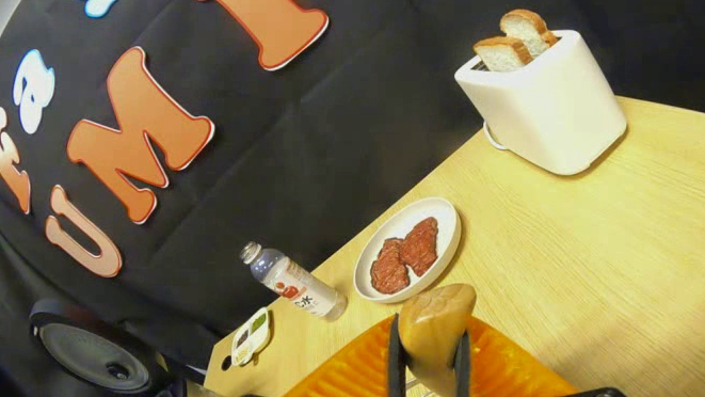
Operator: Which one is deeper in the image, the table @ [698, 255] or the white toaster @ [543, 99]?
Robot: white toaster
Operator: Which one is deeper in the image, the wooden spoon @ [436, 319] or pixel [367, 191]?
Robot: pixel [367, 191]
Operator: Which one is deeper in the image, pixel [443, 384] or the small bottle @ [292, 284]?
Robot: small bottle @ [292, 284]
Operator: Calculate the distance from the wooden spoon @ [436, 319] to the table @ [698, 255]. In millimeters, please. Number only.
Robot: 249
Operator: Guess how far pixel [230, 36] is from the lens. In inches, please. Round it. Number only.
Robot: 23
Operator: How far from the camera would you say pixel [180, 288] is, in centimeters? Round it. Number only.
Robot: 83
